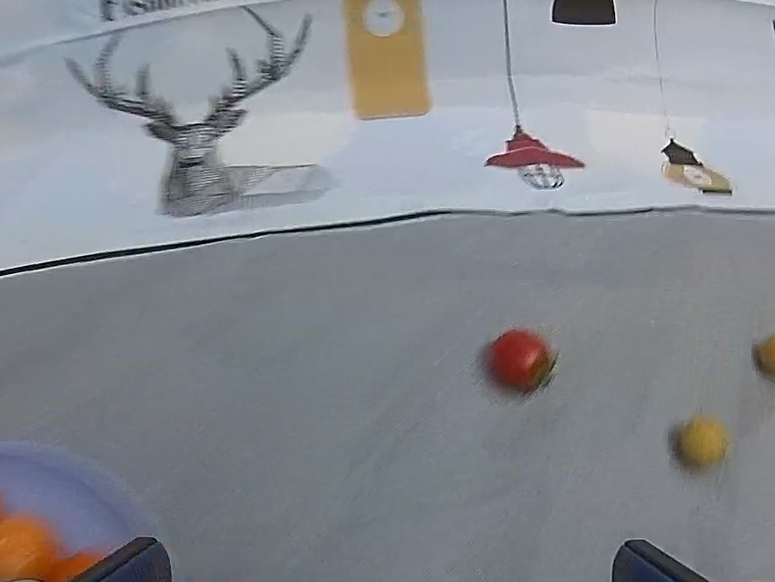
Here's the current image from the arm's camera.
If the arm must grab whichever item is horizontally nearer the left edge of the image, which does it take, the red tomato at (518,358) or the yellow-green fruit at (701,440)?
the red tomato
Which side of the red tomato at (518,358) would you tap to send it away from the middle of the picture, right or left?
left
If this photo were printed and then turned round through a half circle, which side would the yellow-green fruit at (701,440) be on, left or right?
left
